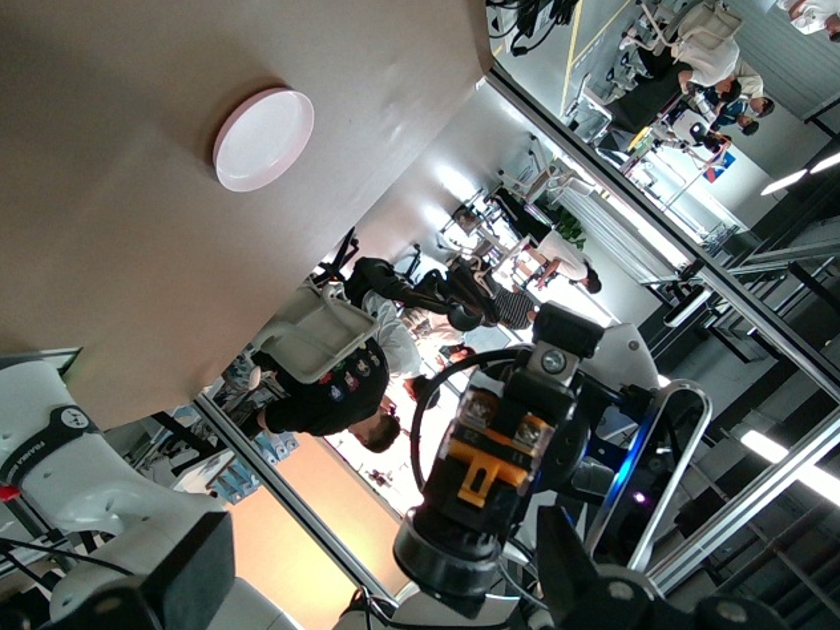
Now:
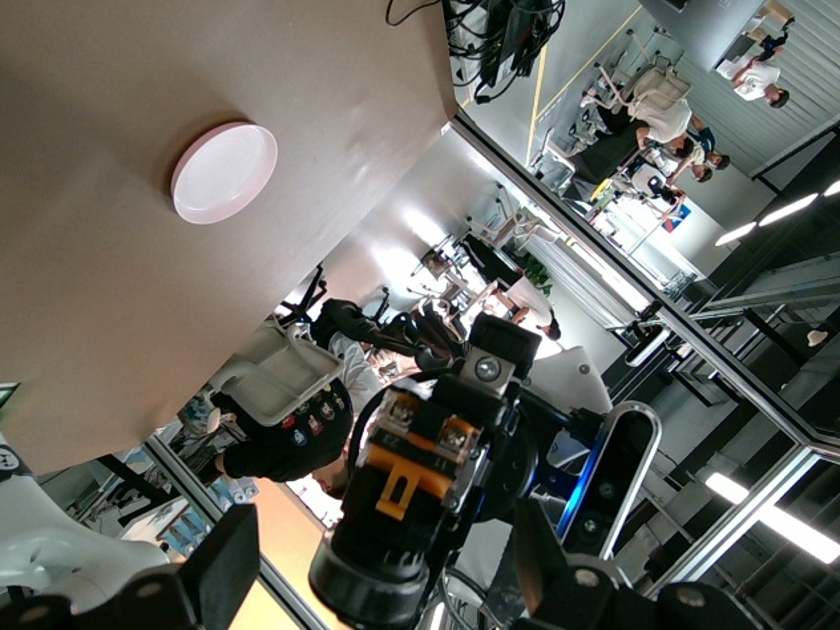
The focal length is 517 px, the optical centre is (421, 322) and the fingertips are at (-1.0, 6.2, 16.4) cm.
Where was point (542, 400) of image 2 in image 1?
[595, 379]
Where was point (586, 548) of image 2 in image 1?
[634, 515]
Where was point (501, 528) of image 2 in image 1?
[552, 494]
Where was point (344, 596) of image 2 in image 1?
[427, 569]
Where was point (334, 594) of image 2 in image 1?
[417, 568]
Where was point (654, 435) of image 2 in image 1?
[705, 413]
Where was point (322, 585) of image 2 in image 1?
[406, 559]
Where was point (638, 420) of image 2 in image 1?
[686, 395]
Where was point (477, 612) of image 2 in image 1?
[522, 569]
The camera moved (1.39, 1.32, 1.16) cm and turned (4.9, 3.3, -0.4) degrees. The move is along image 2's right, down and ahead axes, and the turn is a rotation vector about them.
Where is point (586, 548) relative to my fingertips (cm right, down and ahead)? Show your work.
Match in image 1: (634, 515)
Lens distortion: small
Without the rotation = (634, 515) rotated by (-4.9, -3.3, 0.4) degrees = (605, 564)
Parallax in x = 605 - 586 = 19 px
Pixels from centre = 605 - 421 = 184 px
Depth = (focal length * move right - pixels from centre * move ahead) / parallax = (517 * 1.39 - 184 * 1.16) / 19 = (718.63 - 213.44) / 19 = 505.19 / 19 = 26.6 cm
Right of the camera ~ 8.6 cm
Down from the camera ~ 11.8 cm
Offset = (right, down, depth) - fingertips = (8.6, 11.8, 26.6) - (-1.0, 6.2, 16.4) = (9.6, 5.6, 10.2) cm
Between the fingers? no
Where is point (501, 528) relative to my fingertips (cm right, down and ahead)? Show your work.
Match in image 1: (552, 494)
Lens distortion: small
Without the rotation = (552, 494) rotated by (-4.9, -3.3, 0.4) degrees = (523, 543)
Parallax in x = 523 - 501 = 22 px
Pixels from centre = 523 - 421 = 102 px
Depth = (focal length * move right - pixels from centre * move ahead) / parallax = (517 * 1.39 - 102 * 1.16) / 22 = (718.63 - 118.32) / 22 = 600.31 / 22 = 27.3 cm
Right of the camera = (x - centre x) * depth / focal length = (501 - 421) * 27.3 / 517 = 4.2 cm
Down from the camera = (y - centre y) * depth / focal length = (528 - 322) * 27.3 / 517 = 10.9 cm
Offset = (right, down, depth) - fingertips = (4.2, 10.9, 27.3) - (-1.0, 6.2, 16.4) = (5.2, 4.7, 10.9) cm
Between the fingers? no
